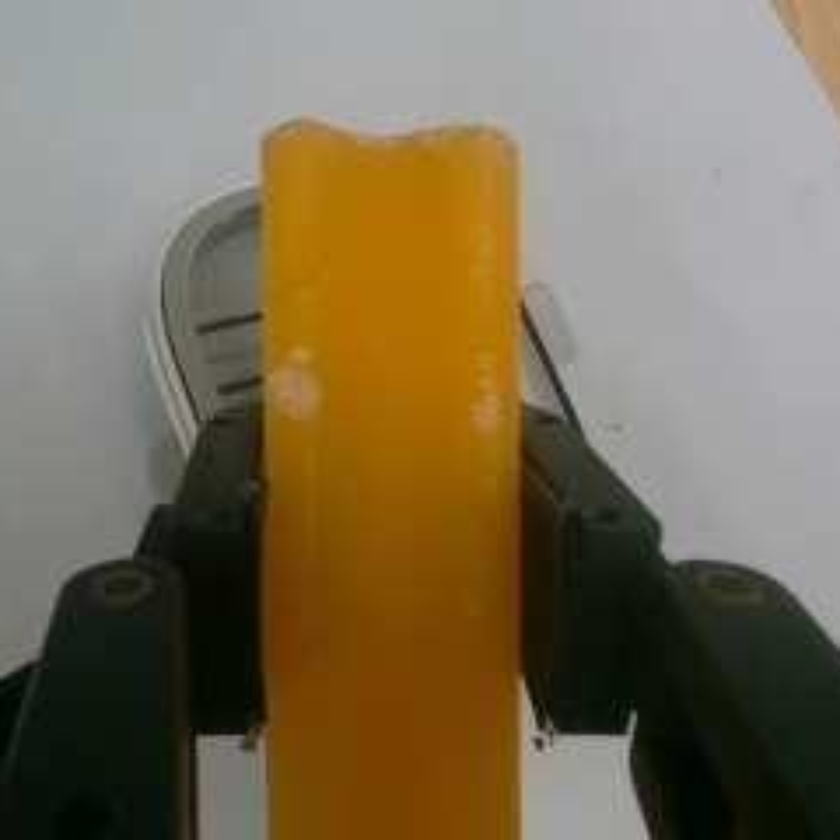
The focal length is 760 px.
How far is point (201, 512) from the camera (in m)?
0.079
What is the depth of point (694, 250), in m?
0.251
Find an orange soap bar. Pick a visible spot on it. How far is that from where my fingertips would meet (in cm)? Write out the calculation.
Where the fingertips would meet: at (373, 463), depth ~ 11.2 cm
Orange soap bar: at (390, 211), depth ~ 8.3 cm
Forward = object depth - fingertip depth = 8.3 - 11.2 = -2.9 cm
Right of the fingertips ~ 0.0 cm
Down from the fingertips ~ -2.9 cm
Straight-line distance = sqrt(forward**2 + right**2 + down**2) = sqrt((-2.9)**2 + 0.0**2 + (-2.9)**2) = 4.1 cm
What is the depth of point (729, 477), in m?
0.236
